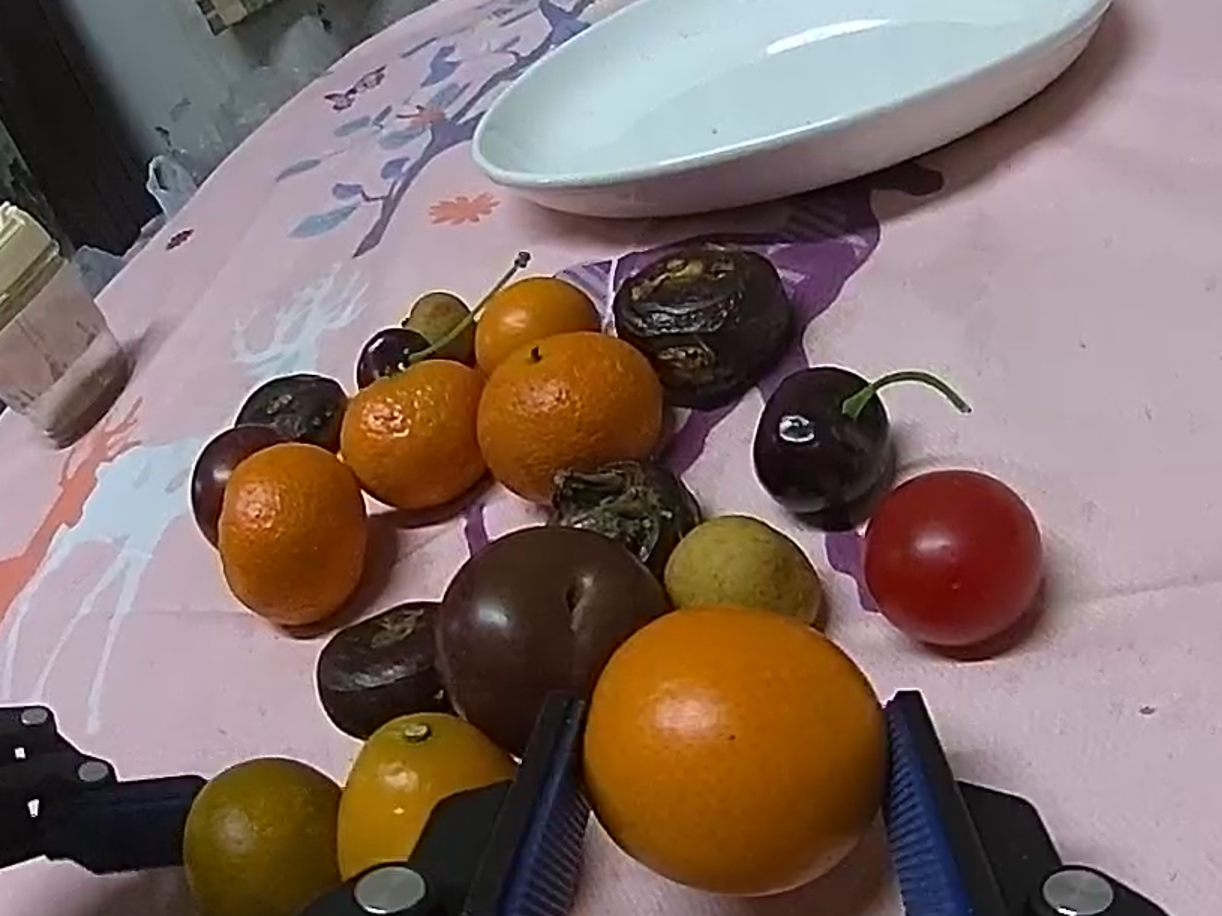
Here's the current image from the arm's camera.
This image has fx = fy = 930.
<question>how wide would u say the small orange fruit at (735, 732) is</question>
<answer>0.036 meters.</answer>
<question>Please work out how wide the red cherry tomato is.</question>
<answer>0.028 meters.</answer>
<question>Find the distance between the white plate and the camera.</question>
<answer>0.352 meters.</answer>
